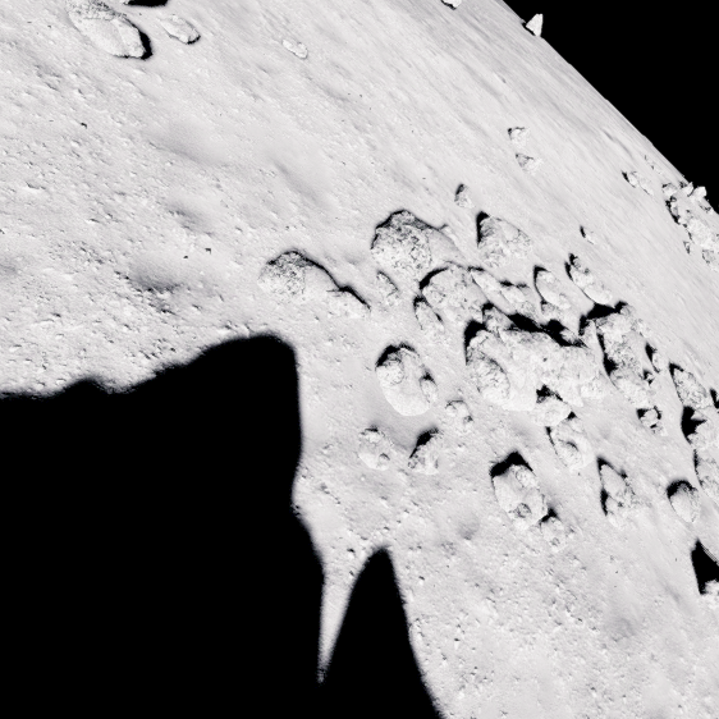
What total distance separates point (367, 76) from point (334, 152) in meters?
3.45

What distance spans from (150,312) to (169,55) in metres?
4.62

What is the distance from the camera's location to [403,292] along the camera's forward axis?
6621mm

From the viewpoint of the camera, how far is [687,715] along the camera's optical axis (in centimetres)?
590

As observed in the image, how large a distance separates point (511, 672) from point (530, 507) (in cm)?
201

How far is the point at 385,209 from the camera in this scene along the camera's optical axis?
740cm

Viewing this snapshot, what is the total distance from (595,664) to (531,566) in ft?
4.90

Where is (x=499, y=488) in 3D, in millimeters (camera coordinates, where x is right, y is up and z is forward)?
(1944, -1795, 5678)

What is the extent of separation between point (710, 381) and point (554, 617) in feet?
33.1

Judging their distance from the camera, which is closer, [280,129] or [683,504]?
[280,129]

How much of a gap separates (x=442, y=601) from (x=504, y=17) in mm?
22319

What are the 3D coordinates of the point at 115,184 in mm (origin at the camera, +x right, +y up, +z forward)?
(-2812, 2006, 4728)

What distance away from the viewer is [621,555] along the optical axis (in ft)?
21.8

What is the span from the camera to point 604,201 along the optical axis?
13560mm

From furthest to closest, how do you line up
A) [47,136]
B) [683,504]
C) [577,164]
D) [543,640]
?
[577,164]
[683,504]
[543,640]
[47,136]

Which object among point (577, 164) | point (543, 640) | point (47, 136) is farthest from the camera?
point (577, 164)

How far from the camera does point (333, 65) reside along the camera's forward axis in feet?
28.9

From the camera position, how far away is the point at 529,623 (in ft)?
16.8

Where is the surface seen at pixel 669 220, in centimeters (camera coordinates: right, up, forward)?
(1211, 540, 1635)

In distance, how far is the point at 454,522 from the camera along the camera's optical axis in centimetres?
517

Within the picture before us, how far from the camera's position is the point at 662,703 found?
5.74 meters

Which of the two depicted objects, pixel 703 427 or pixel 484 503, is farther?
pixel 703 427

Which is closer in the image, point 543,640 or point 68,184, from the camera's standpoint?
point 68,184
